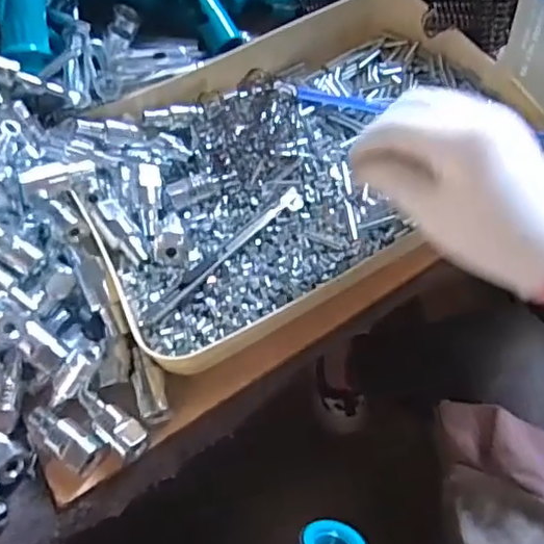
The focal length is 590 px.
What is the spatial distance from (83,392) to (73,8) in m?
0.313

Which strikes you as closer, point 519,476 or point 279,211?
point 279,211

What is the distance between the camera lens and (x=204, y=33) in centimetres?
52.2

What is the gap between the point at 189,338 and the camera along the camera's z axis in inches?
14.68

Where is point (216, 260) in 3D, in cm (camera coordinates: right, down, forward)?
(-3.5, -0.8, 38.7)

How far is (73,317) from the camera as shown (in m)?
0.411

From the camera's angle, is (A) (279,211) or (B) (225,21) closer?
(A) (279,211)

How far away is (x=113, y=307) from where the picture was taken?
0.391m

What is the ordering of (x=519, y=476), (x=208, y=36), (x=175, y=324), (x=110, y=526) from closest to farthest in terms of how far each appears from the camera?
1. (x=175, y=324)
2. (x=519, y=476)
3. (x=208, y=36)
4. (x=110, y=526)

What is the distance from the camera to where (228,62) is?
478 mm

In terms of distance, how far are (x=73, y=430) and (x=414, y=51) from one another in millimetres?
400

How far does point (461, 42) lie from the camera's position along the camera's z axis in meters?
0.460

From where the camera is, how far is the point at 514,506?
1.556 feet

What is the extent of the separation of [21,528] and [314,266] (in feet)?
0.772

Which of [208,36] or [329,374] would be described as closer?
[208,36]

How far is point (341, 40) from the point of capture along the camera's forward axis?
52.0cm

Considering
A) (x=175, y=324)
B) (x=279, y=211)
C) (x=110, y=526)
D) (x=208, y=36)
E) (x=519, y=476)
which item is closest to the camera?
(x=175, y=324)

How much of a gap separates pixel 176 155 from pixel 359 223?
16.1 cm

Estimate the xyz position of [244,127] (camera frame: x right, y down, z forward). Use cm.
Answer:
(-2.1, -11.4, 46.2)

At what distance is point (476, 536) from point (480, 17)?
16.52 inches

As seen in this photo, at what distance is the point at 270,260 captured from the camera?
0.401m

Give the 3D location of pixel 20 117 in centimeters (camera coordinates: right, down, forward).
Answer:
(-17.8, -11.1, 43.1)

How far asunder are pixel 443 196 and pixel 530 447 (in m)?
0.285
